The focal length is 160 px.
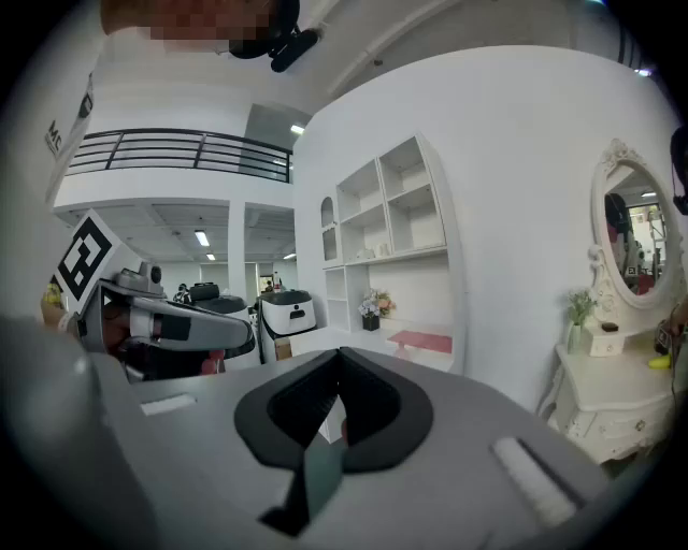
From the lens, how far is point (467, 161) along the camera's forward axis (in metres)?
0.65

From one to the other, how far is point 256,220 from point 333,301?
2443mm

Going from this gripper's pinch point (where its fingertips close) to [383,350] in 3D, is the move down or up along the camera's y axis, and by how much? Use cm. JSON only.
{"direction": "down", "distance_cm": 37.2}

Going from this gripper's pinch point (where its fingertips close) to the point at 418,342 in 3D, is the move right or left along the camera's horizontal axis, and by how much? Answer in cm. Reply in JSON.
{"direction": "right", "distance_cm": 42.1}

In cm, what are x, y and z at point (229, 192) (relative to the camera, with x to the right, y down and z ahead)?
(-152.9, -106.0, 179.3)

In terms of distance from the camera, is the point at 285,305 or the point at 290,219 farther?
the point at 290,219

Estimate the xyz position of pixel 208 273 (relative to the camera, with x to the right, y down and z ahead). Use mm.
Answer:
(-4514, 59, 4500)

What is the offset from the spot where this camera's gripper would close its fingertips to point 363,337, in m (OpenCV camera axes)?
(0.142, 0.386, 0.918)

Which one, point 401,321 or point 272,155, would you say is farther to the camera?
point 272,155

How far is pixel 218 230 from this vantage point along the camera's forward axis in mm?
3116

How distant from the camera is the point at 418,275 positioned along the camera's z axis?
3.157 feet

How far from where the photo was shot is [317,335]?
1138mm

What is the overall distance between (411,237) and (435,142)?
2.075 feet

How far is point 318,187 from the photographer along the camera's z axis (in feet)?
5.79

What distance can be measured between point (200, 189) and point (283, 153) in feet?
5.12

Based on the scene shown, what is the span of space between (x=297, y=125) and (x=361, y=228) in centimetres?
313.4

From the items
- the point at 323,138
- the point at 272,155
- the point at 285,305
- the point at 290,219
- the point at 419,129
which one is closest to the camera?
the point at 419,129

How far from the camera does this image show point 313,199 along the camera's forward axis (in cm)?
186.9

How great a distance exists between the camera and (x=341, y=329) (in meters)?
1.23

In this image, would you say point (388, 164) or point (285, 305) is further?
point (285, 305)

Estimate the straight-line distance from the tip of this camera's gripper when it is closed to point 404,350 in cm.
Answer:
68.6

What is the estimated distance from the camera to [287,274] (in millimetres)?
4974

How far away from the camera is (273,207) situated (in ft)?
7.41

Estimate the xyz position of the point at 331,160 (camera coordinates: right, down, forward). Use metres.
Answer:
(-0.128, -1.205, 1.557)

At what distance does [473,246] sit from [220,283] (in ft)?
20.73

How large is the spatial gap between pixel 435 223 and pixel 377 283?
0.59 metres

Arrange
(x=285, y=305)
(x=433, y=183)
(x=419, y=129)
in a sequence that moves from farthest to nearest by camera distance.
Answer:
(x=285, y=305), (x=419, y=129), (x=433, y=183)
